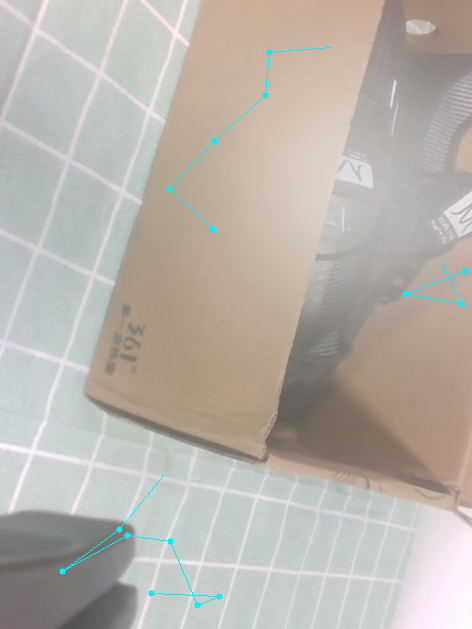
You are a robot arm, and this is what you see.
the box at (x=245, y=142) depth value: 379 millimetres.
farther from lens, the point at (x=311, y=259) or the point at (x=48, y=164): The point at (x=48, y=164).
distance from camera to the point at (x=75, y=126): 395 millimetres.
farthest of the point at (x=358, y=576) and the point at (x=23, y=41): The point at (x=358, y=576).
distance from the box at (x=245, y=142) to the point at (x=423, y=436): 240 millimetres.
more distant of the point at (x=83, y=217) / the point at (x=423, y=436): The point at (x=423, y=436).
